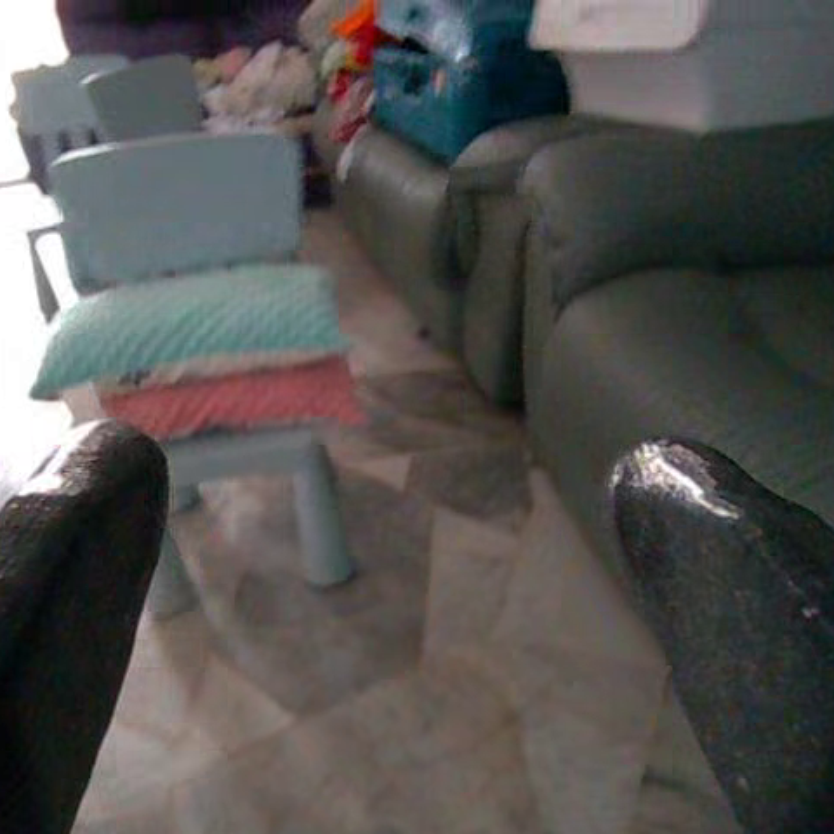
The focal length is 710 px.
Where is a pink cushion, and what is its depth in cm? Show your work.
Pixel: (313, 391)
Edges: (105, 409), (353, 391)
Span in the image = √((353 − 105)² + (409 − 391)²) = 249 px
Actual span ≈ 35.3 cm
Depth = focal length × actual span / span in the image = 710 × 35.3 / 249 = 100.7 cm
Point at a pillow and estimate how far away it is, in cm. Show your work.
Pixel: (256, 317)
Edges: (49, 345), (332, 306)
Span in the image = √((332 − 49)² + (345 − 306)²) = 286 px
Actual span ≈ 39.7 cm
Depth = focal length × actual span / span in the image = 710 × 39.7 / 286 = 98.6 cm
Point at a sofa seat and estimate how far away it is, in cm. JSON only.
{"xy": [765, 365], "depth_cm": 83.3}
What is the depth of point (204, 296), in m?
1.01
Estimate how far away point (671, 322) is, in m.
0.87
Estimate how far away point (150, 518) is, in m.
0.09
